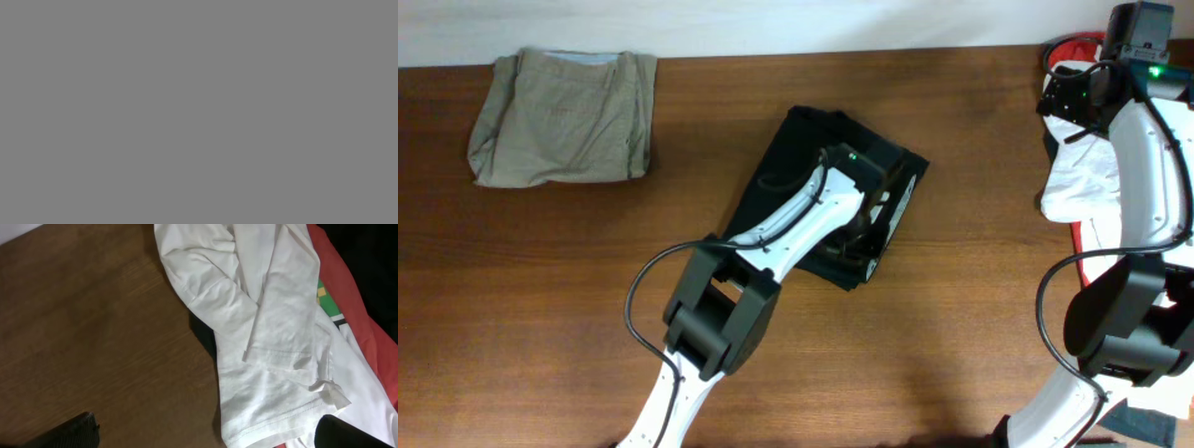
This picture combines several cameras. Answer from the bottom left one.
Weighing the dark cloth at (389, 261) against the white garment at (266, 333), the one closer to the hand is the white garment.
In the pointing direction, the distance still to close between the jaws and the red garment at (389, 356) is 173 millimetres.
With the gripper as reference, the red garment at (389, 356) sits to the right.
